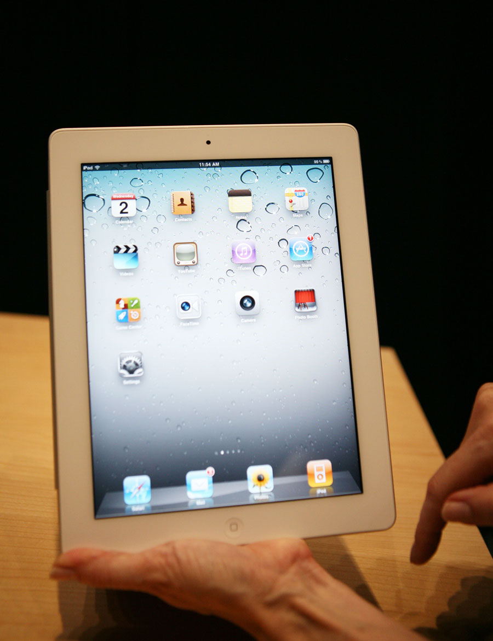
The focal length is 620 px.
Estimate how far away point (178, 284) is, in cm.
35.7
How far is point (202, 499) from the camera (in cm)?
34.2
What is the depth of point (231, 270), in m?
0.36
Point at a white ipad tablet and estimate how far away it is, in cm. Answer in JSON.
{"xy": [212, 336], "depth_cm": 35.4}
